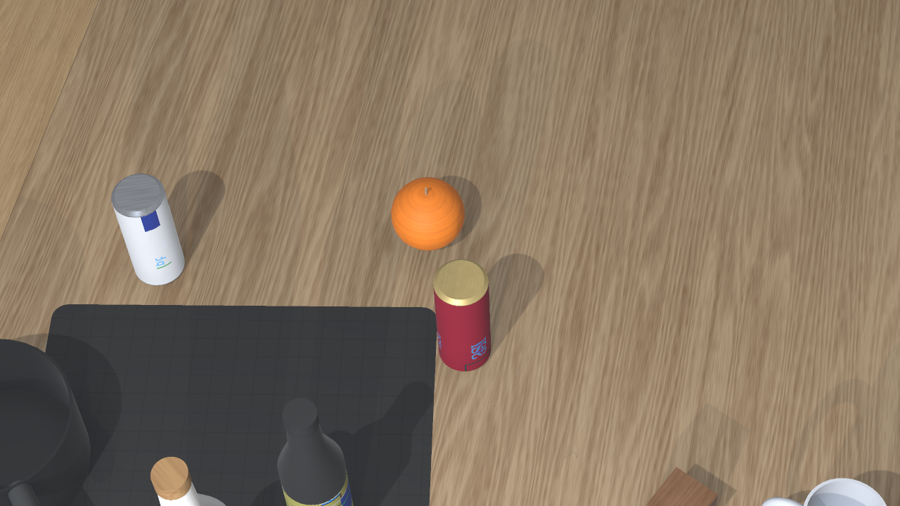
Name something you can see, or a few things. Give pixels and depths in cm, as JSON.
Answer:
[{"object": "bottle", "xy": [311, 460], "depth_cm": 156.1}]

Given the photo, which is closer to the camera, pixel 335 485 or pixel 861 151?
pixel 335 485

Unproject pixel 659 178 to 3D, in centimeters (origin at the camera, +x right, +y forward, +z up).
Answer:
(22.6, 192.9, 8.0)

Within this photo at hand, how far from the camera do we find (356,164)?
1.955 meters

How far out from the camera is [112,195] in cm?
178.1

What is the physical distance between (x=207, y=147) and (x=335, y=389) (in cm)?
34.4

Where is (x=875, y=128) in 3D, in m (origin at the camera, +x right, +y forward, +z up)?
(0.463, 1.955, 0.135)

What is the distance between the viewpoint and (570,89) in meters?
2.001

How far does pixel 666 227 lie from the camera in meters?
1.894

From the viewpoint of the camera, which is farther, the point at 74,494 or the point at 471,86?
the point at 471,86

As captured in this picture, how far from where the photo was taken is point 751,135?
6.417ft

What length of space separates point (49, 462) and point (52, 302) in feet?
0.841

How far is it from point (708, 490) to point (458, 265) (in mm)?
317

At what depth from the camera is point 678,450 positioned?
1748mm

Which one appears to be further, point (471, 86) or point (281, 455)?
point (471, 86)

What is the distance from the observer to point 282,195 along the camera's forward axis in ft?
6.351

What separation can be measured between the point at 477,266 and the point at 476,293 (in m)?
0.031

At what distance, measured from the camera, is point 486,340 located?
1774mm
